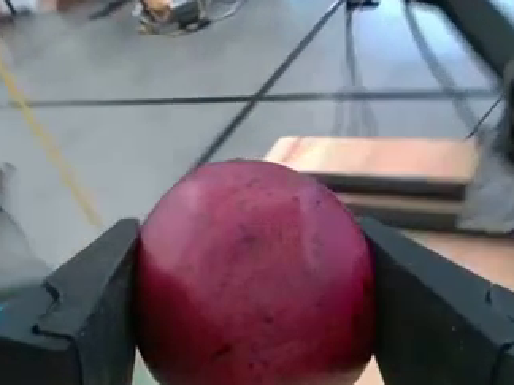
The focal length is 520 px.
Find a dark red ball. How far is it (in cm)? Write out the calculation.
Position in the image: (256, 285)
Edges: (135, 293), (373, 293)
Span in pixels = 373 - 135 = 238 px
Physical span ≈ 4.2 cm
Depth = focal length · physical span / span in pixels = 520 · 4.2 / 238 = 9.2 cm
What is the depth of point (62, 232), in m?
2.551
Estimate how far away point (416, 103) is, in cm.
243.4
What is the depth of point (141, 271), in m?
0.091
